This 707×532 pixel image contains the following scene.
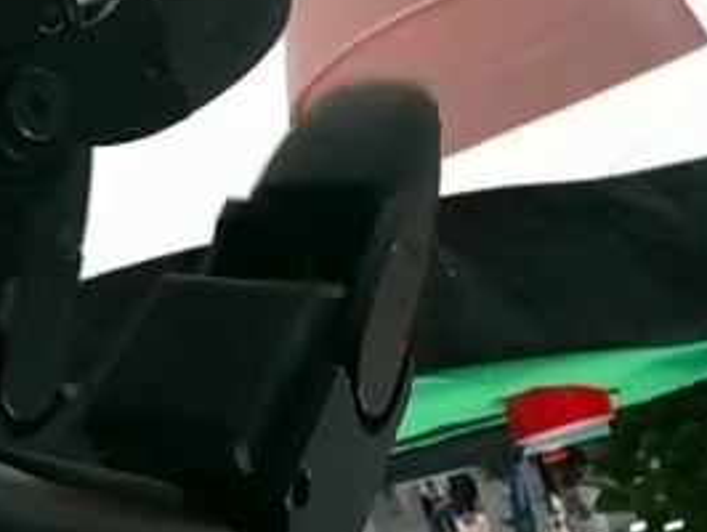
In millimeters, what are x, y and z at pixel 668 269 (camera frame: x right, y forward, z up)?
(275, 944, -3)

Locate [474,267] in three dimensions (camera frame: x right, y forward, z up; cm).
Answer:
(9.9, 88.1, -0.1)

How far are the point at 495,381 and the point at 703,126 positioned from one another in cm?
30.9

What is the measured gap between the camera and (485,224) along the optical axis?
894 millimetres

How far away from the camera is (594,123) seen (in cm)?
60.0

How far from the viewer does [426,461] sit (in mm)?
1316

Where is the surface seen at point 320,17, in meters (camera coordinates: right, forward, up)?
(-0.011, 0.324, 0.077)

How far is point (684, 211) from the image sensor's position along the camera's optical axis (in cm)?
96.3

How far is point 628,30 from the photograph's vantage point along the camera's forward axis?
0.293 metres

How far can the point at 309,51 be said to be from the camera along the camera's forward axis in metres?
0.326

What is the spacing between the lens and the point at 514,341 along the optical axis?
874mm

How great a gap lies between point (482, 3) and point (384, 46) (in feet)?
0.100

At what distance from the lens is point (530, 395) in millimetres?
933

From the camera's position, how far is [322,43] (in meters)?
0.320
